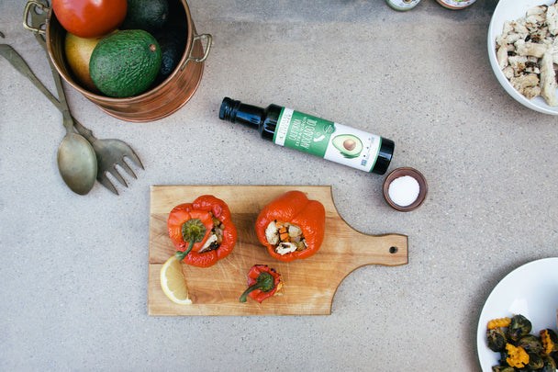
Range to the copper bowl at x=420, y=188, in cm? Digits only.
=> 74.0
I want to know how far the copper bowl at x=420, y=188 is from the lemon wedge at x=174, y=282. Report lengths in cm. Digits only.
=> 37.7
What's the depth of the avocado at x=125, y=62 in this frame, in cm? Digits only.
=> 60.0
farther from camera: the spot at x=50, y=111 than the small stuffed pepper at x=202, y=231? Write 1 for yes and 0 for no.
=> 1
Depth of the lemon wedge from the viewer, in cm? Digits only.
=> 71.2
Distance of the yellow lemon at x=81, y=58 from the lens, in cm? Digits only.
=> 64.8
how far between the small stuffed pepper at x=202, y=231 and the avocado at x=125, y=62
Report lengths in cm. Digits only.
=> 22.8
